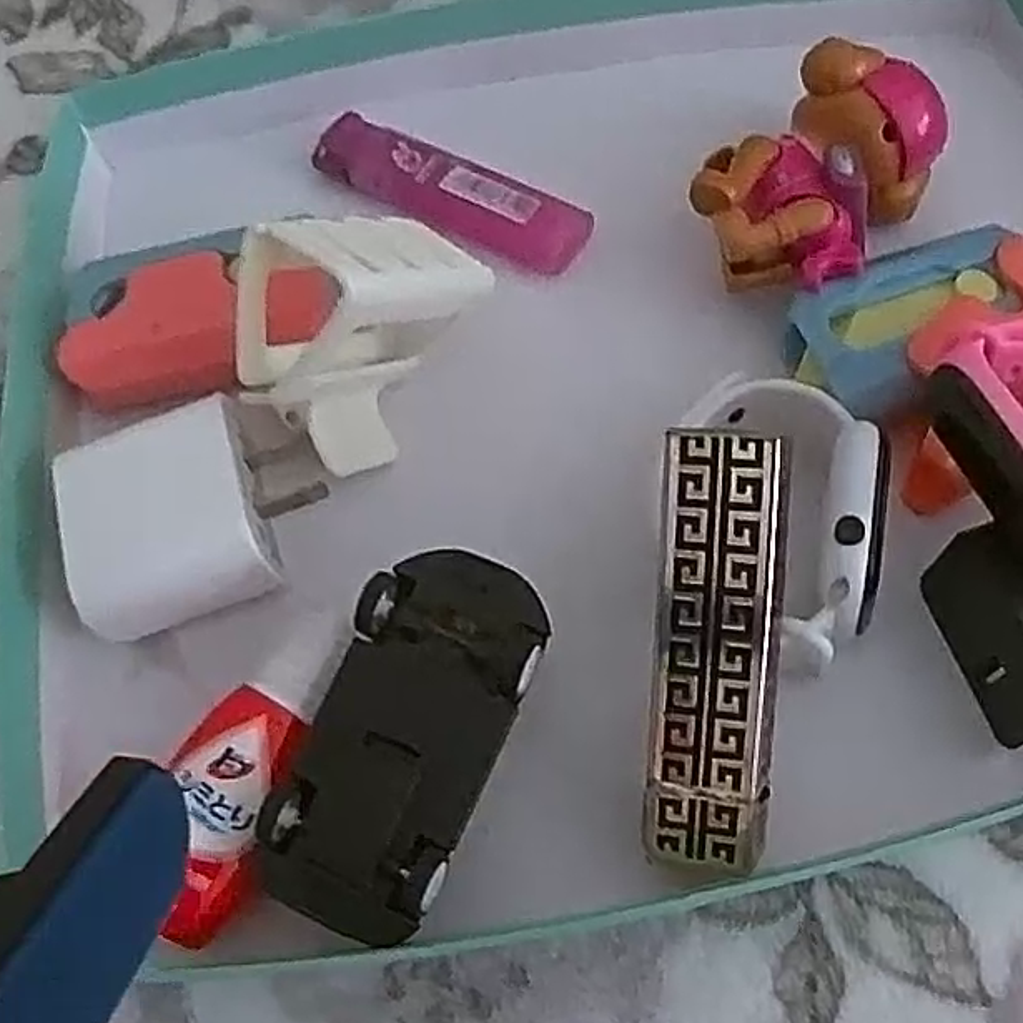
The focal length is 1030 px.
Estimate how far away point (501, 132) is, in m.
0.278
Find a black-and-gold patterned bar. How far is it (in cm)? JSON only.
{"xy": [719, 636], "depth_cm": 17.4}
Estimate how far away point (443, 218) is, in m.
0.257
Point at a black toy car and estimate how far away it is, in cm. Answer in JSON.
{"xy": [411, 736], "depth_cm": 17.8}
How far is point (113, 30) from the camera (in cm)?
31.4
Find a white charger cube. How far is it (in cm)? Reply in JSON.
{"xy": [162, 539], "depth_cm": 19.4}
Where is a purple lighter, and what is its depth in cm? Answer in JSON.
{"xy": [453, 190], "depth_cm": 25.4}
